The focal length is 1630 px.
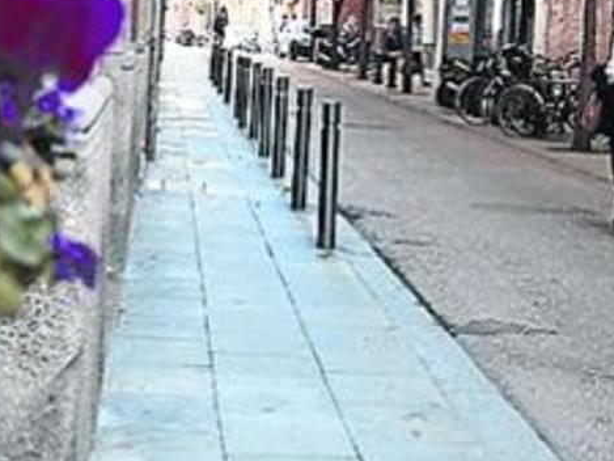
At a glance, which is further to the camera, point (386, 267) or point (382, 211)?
point (382, 211)

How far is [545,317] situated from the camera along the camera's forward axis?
9.25 metres

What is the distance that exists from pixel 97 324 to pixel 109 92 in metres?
0.75

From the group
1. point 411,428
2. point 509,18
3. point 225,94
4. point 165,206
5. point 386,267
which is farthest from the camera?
point 509,18

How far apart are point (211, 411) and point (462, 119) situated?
2084cm

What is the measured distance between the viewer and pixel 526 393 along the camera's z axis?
7307 mm

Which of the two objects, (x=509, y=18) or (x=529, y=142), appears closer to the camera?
(x=529, y=142)

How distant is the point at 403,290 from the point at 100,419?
12.8 ft

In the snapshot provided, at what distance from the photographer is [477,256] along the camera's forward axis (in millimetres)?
11525

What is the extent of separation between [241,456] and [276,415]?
0.63m

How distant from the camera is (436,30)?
48007 mm

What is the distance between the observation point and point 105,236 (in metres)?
5.02

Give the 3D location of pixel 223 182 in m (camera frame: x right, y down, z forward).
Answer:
(-0.78, -0.44, 15.12)

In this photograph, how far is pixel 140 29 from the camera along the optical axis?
1044cm

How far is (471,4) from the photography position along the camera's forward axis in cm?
3293

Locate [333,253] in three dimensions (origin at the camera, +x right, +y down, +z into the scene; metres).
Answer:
(0.17, 0.15, 10.74)

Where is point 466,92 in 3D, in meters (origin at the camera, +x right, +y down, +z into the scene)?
(2.62, -2.27, 26.82)

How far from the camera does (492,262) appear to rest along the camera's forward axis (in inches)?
442

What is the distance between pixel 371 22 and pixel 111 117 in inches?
1733

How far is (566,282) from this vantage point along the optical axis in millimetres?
10516

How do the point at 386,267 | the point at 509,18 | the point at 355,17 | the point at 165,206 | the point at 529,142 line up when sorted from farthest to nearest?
the point at 355,17
the point at 509,18
the point at 529,142
the point at 165,206
the point at 386,267

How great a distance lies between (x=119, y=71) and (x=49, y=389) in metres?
2.26

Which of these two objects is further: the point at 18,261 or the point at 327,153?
the point at 327,153
